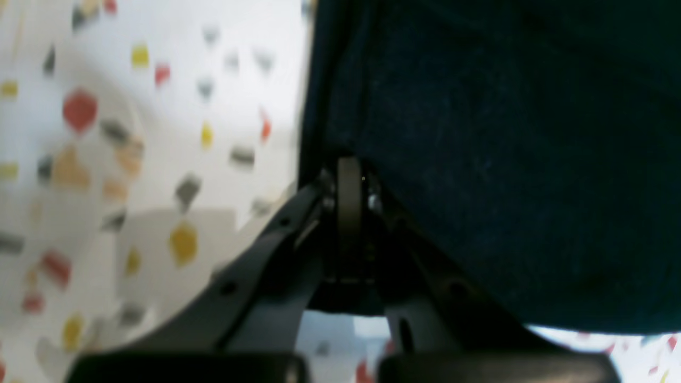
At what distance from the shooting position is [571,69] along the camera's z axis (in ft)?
0.404

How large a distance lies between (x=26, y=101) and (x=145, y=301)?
0.274 ft

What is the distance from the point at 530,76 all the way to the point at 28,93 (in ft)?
0.629

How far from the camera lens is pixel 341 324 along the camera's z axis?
0.118 meters

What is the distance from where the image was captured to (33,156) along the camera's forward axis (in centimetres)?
10.3

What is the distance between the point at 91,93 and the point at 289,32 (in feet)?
0.246

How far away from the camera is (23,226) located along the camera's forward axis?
0.342 ft

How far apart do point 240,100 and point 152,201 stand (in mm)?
50

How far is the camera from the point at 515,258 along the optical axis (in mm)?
131

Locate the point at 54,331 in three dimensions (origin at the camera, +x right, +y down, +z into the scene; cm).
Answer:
(-11.0, 5.2, 10.7)

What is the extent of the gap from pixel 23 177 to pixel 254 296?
10.9 cm

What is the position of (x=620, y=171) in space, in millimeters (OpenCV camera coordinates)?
(127, -11, 132)

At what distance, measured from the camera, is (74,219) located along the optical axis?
0.347ft

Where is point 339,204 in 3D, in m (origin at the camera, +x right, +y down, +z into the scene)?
(-0.002, 0.003, 0.097)

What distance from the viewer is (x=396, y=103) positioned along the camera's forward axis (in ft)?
0.377

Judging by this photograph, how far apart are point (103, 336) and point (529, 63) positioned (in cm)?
20.2

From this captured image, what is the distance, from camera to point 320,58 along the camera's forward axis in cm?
10.8

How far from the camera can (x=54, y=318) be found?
107 millimetres
